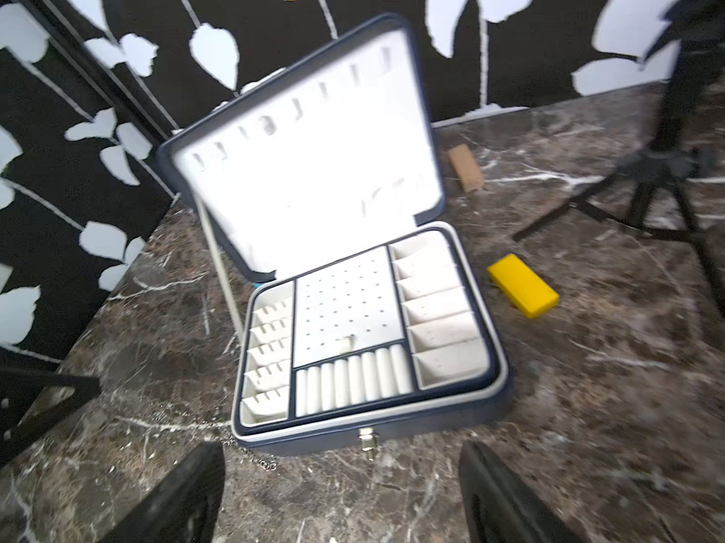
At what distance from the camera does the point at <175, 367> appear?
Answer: Approximately 42.4 cm.
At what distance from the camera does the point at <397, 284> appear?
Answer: Approximately 27.8 cm.
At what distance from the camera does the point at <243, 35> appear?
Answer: Approximately 49.2 cm.
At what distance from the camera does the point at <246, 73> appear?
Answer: Approximately 54.1 cm.
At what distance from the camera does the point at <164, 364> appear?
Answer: Approximately 43.5 cm.
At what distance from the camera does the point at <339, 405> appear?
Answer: Approximately 23.7 cm.
